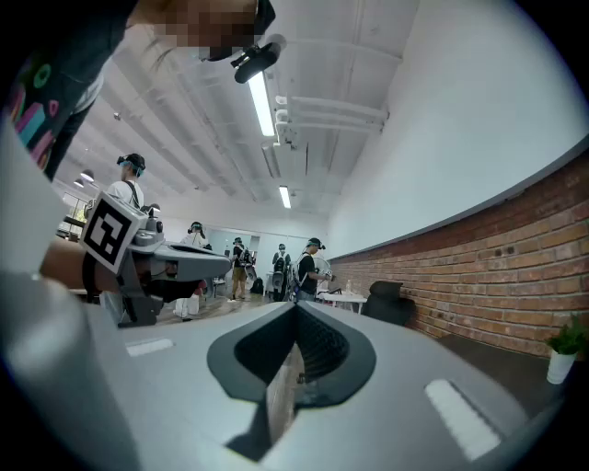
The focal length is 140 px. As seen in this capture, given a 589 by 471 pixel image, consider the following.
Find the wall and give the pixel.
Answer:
(497,268)

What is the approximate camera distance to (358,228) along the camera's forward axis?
2016 millimetres

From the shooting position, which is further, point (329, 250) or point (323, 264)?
point (323, 264)

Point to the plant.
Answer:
(560, 354)

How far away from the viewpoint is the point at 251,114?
1.891 metres

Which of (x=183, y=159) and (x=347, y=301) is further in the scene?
(x=183, y=159)

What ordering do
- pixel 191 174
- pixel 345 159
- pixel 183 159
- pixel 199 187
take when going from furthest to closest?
pixel 199 187
pixel 191 174
pixel 183 159
pixel 345 159

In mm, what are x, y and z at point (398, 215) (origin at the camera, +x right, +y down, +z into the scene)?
(888, -143, 1041)

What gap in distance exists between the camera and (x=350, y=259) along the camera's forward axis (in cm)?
257.5

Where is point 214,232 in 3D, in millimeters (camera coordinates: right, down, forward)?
(-3281, 4, 5079)

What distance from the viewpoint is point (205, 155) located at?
9.899 ft

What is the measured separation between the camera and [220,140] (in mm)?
2505

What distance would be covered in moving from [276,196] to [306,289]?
3667 mm

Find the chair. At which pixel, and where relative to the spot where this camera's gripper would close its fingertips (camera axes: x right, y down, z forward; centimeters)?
[391, 303], offset (81.2, 55.1, 86.0)

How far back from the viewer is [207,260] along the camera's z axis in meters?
0.150

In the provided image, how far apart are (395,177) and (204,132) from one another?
11.615 ft

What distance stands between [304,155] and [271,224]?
3.115 meters

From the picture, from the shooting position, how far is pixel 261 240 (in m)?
4.710

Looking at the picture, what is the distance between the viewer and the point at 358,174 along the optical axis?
220.9 centimetres

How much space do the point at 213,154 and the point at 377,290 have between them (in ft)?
13.941
